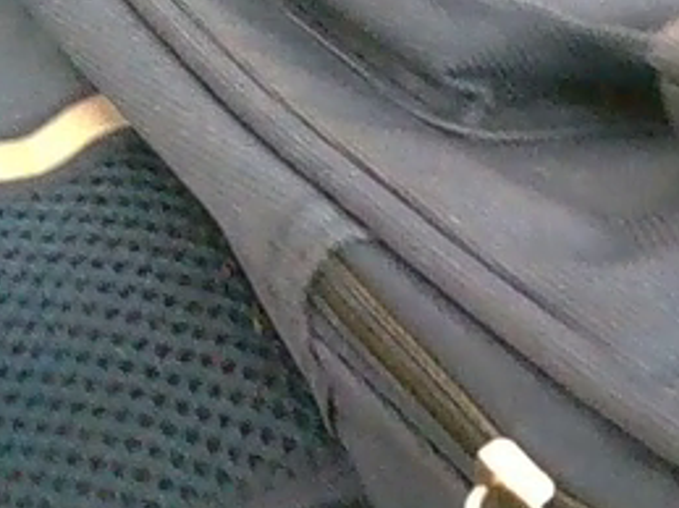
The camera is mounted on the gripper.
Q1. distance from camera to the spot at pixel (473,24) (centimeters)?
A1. 12.5

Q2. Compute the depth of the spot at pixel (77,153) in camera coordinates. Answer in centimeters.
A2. 18.1

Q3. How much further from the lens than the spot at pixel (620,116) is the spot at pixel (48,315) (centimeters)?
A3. 4.0

